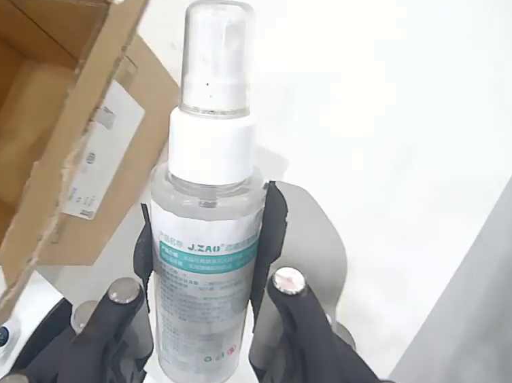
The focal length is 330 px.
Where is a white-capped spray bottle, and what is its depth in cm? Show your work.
Pixel: (208, 190)
Edges: (151, 194), (264, 194)
Size in the image = 264 − 151 = 113 px
True size ≈ 3.4 cm
Depth = focal length × true size ÷ size in the image = 330 × 3.4 ÷ 113 = 9.9 cm
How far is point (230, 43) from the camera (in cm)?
8.2
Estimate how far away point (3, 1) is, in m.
0.336
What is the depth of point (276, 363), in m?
0.081
